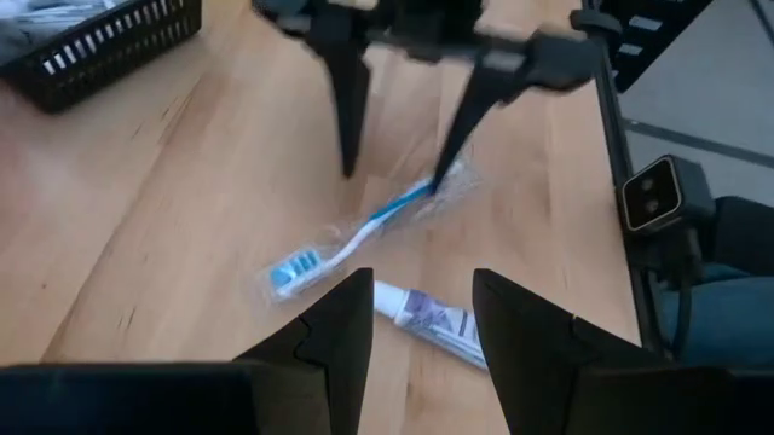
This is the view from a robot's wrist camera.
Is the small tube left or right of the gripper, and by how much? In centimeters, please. Right 1.8 cm
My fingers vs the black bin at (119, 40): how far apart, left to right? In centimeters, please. Left 19.1 cm
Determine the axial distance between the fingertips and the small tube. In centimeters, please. Around 8.5 cm
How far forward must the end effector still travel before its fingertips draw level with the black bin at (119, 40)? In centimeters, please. Around 18.5 cm
